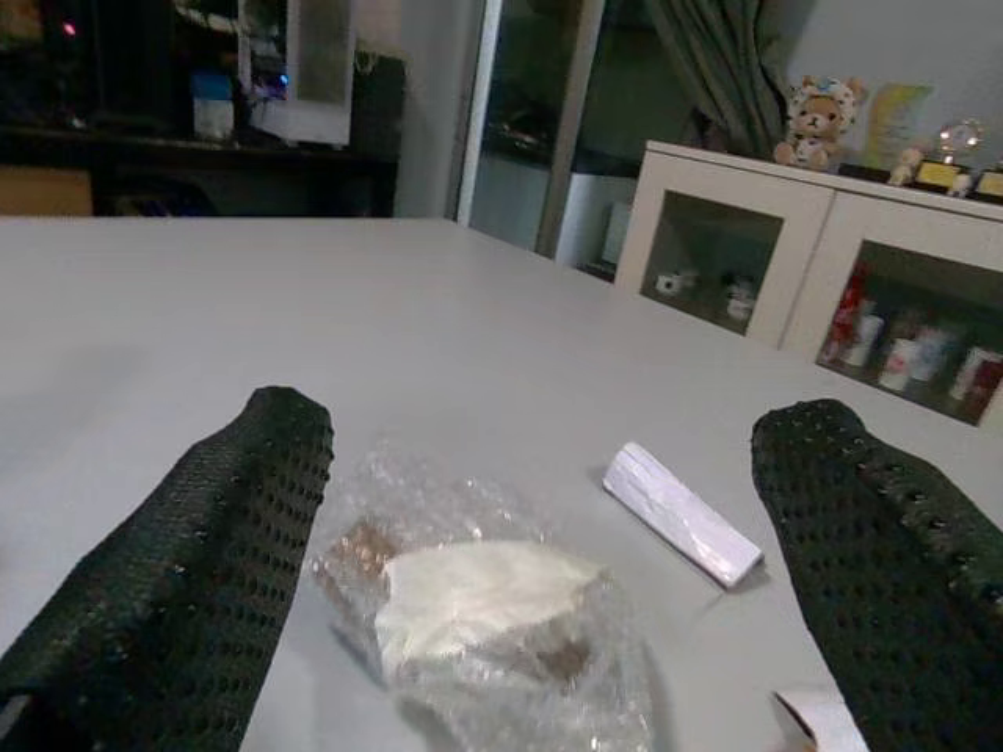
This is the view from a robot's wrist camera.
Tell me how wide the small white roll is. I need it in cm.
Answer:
Approximately 3.0 centimeters.
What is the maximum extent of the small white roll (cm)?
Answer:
My estimate is 9.5 centimeters.
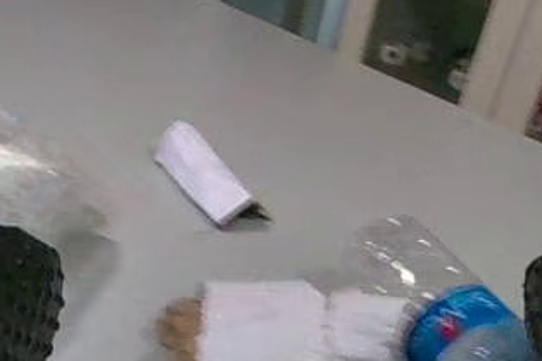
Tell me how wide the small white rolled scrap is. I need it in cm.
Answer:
Approximately 3.1 centimeters.
